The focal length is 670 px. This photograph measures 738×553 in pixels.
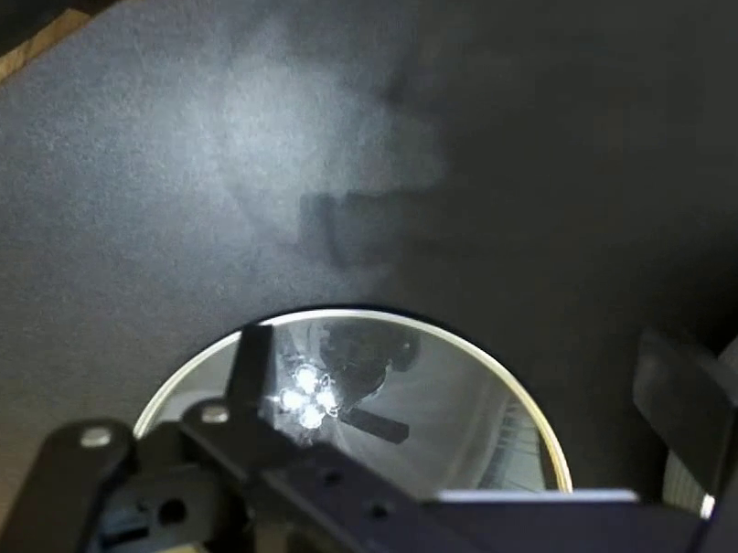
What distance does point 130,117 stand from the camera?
0.366 meters

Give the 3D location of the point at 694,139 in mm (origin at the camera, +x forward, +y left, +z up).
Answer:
(361, -170, 72)

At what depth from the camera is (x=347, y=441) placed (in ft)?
1.306

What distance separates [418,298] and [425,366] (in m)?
0.040

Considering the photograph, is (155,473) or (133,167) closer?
(155,473)

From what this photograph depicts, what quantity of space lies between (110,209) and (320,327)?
0.138m

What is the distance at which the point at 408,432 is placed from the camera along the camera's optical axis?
1.302ft

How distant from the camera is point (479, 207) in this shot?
1.218 feet

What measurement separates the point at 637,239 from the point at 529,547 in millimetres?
315

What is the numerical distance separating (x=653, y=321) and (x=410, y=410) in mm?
144

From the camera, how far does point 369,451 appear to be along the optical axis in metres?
0.399

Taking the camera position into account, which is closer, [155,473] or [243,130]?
[155,473]

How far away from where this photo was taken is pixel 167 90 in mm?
363

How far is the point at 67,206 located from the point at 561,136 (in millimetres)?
277

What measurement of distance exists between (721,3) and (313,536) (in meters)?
0.362

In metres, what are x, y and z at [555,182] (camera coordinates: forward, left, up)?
(0.368, -0.100, 0.051)

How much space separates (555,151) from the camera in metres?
0.365

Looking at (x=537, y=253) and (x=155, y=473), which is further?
(x=537, y=253)

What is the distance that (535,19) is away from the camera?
1.156 ft

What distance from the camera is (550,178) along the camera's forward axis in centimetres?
36.8

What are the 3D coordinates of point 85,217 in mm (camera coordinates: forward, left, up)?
(377, 162, 34)
